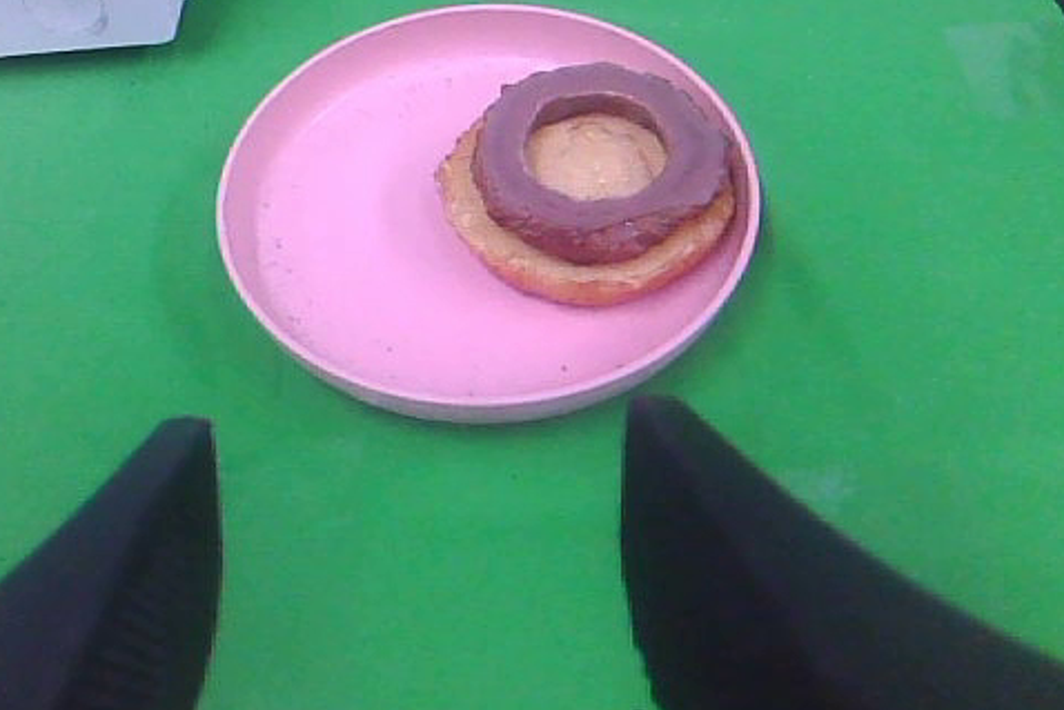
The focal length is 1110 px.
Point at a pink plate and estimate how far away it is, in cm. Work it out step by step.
Position in the image: (346, 259)
Edges: (219, 213), (757, 213)
Apparent span = 757 − 219 = 538 px
True span ≈ 21.1 cm
Depth = focal length × true span ÷ apparent span = 1110 × 21.1 ÷ 538 = 43.5 cm
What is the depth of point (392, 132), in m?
0.494
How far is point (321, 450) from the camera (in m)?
0.409
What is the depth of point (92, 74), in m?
0.548
